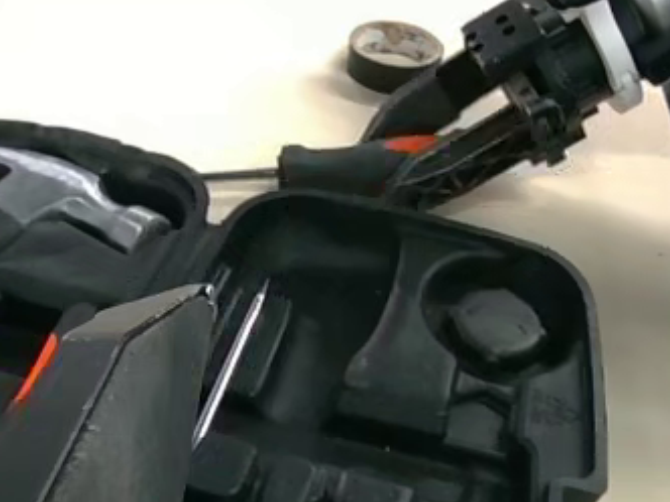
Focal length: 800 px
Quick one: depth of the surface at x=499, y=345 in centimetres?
about 26.8 cm
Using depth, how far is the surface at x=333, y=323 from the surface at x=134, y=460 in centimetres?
about 19.8 cm
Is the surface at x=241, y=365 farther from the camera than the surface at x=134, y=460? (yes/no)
yes
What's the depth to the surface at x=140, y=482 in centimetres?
about 7.9 cm
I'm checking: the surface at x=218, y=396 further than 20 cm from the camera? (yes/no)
yes
